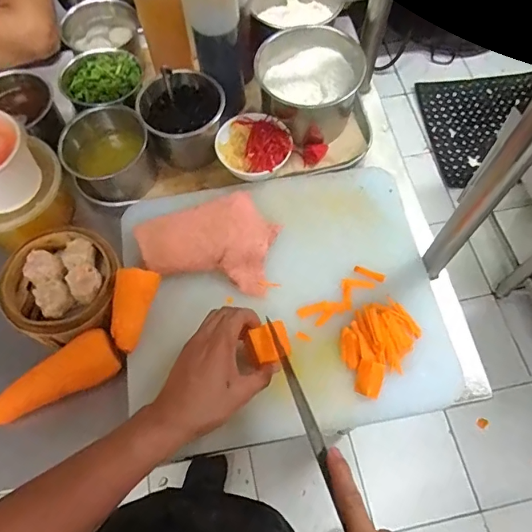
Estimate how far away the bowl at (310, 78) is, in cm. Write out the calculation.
Opposite edges: (301, 26), (301, 144)
Actual span ≈ 18.0 cm
Apparent span = 144 - 26 = 118 px
Focal length ≈ 450 px
Distance from the camera = focal length * actual span / apparent span = 450 * 18.0 / 118 = 68.6 cm
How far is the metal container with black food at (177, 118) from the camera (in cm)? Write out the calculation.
Opposite edges: (181, 69), (181, 170)
Actual span ≈ 14.9 cm
Apparent span = 170 - 69 = 101 px
Distance from the camera = focal length * actual span / apparent span = 450 * 14.9 / 101 = 66.4 cm
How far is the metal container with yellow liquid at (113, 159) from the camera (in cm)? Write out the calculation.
Opposite edges: (57, 154), (154, 154)
Actual span ≈ 14.0 cm
Apparent span = 154 - 57 = 97 px
Distance from the camera = focal length * actual span / apparent span = 450 * 14.0 / 97 = 64.9 cm
